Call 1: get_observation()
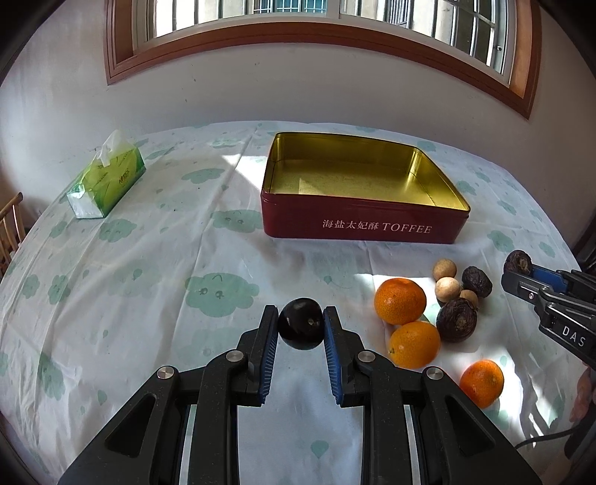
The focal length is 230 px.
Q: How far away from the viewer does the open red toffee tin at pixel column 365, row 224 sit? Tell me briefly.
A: It's about 0.217 m away.
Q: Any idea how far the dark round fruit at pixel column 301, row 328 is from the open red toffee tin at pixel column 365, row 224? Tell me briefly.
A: They're about 0.142 m apart.
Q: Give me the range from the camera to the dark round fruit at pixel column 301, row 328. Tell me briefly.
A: Roughly 0.107 m from the viewpoint.
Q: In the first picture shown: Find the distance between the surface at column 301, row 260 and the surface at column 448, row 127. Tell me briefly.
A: The distance is about 0.719 m.
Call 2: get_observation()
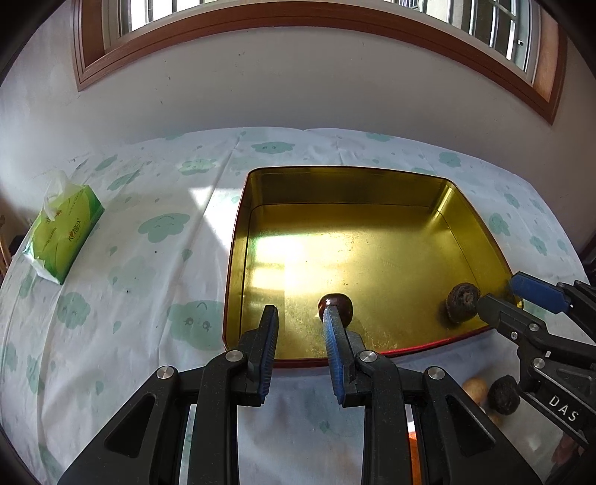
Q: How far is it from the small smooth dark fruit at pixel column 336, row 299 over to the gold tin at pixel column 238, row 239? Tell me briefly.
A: Somewhere around 0.084 m.
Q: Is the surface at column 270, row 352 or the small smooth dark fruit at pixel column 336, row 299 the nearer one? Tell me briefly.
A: The closer one is the surface at column 270, row 352.
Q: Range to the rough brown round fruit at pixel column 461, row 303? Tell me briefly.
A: I'd estimate 0.156 m.
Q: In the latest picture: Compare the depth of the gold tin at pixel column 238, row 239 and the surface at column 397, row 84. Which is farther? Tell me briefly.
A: The surface at column 397, row 84 sits farther back.
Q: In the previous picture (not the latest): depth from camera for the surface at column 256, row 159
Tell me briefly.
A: 0.351 m from the camera.
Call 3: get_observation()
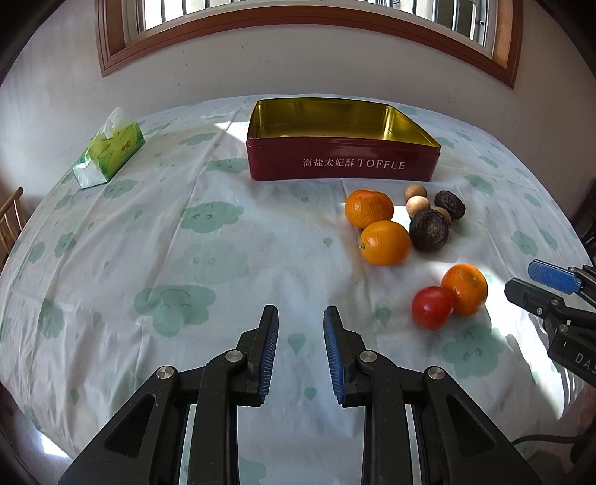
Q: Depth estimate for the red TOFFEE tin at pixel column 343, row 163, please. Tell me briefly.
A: Estimated at 0.233 m.
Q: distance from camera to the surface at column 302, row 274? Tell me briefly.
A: Roughly 0.170 m.
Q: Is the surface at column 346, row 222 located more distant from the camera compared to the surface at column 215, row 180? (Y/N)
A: N
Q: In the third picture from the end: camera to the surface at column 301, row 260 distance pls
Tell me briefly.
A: Somewhere near 0.213 m.
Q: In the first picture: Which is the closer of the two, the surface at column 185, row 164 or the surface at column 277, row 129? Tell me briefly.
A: The surface at column 185, row 164.
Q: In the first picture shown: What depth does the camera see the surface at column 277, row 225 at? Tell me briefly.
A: The camera is 0.219 m from the surface at column 277, row 225.
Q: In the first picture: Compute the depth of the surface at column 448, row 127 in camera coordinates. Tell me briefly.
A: Roughly 0.546 m.
